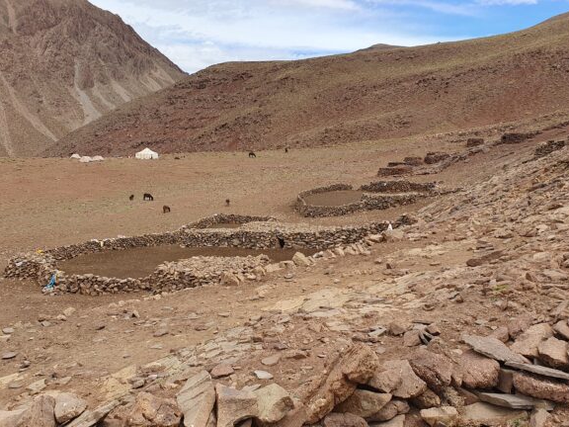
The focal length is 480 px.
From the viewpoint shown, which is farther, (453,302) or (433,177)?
(433,177)

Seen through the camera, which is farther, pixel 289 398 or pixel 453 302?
pixel 453 302

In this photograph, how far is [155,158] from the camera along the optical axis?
46.7 m

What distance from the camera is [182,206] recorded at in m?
25.7

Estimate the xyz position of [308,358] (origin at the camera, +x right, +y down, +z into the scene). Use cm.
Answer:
(27, 160, 526)

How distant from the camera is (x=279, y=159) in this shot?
144 feet

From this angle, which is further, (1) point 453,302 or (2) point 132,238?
(2) point 132,238

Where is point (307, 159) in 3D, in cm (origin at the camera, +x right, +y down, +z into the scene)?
(210, -484, 4274)

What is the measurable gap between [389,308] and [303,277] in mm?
3595

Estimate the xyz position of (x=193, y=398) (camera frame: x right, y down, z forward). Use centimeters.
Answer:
(-89, 180, 467)

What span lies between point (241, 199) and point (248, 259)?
43.0 ft

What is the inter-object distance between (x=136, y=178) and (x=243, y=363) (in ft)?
108

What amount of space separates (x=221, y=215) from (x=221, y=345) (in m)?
15.6

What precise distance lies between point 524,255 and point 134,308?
7196mm

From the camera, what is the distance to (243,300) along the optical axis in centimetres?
915

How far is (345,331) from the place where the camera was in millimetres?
5941

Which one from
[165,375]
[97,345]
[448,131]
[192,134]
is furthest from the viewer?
[192,134]

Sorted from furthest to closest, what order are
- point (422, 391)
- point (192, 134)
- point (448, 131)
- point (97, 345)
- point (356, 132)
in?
point (192, 134) → point (356, 132) → point (448, 131) → point (97, 345) → point (422, 391)

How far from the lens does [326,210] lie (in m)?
21.7

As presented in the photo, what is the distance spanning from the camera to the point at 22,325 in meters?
9.74

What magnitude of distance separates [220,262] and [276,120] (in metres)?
59.3

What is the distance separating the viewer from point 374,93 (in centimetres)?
6591

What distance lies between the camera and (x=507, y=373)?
165 inches
